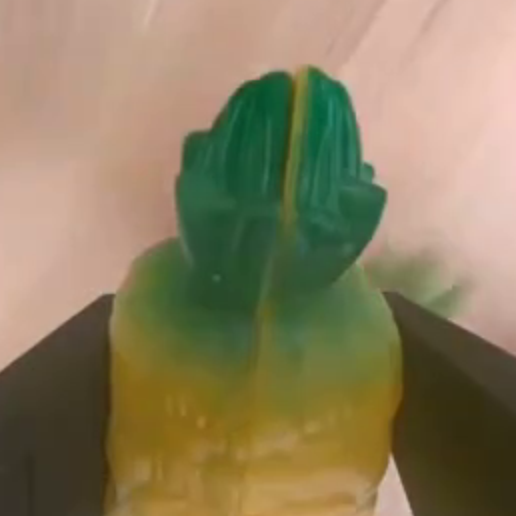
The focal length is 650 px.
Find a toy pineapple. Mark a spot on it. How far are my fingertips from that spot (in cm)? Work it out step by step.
Where the fingertips would meet: at (253, 314), depth ~ 10.9 cm
Toy pineapple: at (257, 341), depth ~ 7.8 cm
Forward = object depth - fingertip depth = 7.8 - 10.9 = -3.1 cm
Right of the fingertips ~ -0.3 cm
Down from the fingertips ~ -0.2 cm
Straight-line distance = sqrt(forward**2 + right**2 + down**2) = sqrt((-3.1)**2 + (-0.3)**2 + (-0.2)**2) = 3.1 cm
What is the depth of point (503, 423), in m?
0.067
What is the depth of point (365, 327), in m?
0.082
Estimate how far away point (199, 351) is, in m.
0.078
